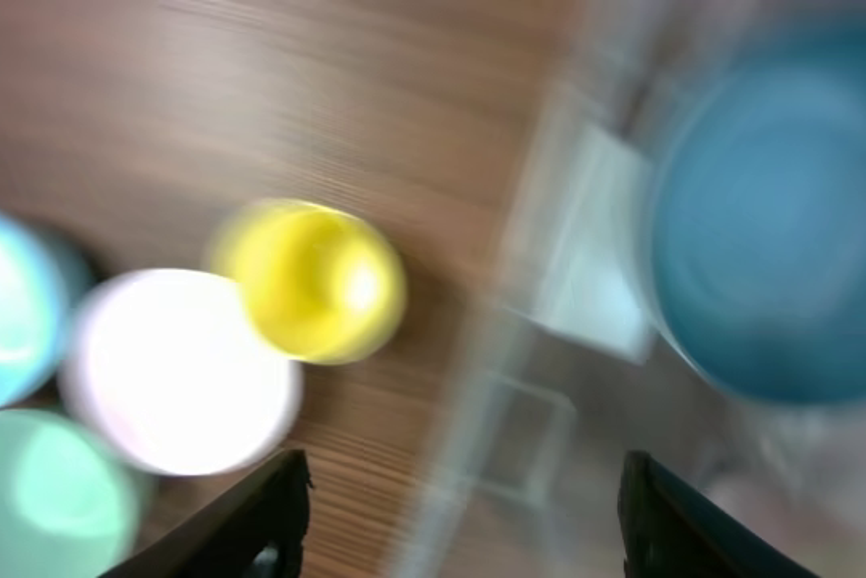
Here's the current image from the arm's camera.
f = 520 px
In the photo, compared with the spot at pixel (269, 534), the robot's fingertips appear higher.
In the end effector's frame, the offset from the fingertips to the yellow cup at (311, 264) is 9.2 centimetres left, 4.9 centimetres down and 21.0 centimetres forward.
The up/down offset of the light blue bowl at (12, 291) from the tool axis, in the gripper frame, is 7.2 centimetres down.
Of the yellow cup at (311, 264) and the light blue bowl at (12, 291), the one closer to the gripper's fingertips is the yellow cup.
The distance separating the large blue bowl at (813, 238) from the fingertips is 30.2 centimetres.
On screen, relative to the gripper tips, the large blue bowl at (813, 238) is higher.
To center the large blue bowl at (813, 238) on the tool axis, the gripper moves 20.5 centimetres right and 3.5 centimetres down.
